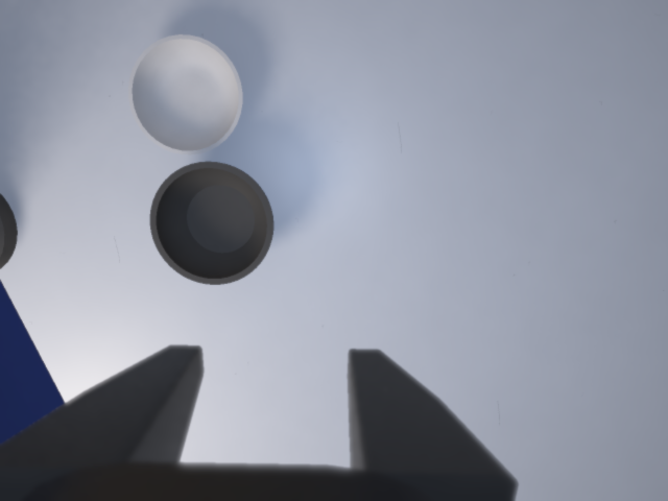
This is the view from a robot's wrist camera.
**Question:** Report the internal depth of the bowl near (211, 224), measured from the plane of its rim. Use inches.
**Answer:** 1.1 inches

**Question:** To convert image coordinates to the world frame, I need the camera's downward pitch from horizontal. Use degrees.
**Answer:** 78°

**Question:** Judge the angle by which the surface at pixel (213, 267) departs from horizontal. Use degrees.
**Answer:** 60°

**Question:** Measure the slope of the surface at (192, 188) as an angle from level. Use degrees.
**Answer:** 48°

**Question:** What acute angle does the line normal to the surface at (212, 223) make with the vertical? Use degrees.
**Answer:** 0°

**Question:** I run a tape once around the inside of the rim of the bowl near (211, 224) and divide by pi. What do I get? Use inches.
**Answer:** 3.4 inches

